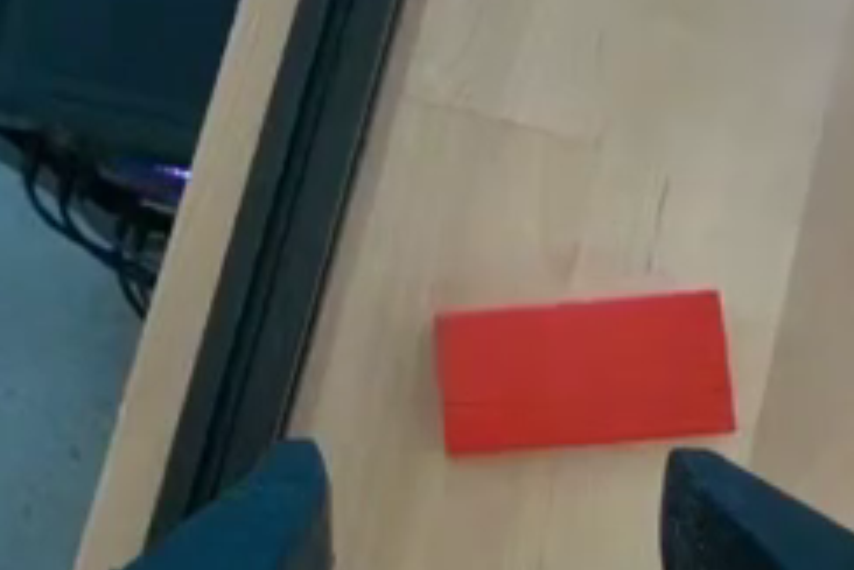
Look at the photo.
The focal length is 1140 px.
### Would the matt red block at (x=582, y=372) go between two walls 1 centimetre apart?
Nope

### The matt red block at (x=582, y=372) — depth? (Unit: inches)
Depth: 9.3 inches.

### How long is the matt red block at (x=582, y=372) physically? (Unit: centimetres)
around 6.1 centimetres

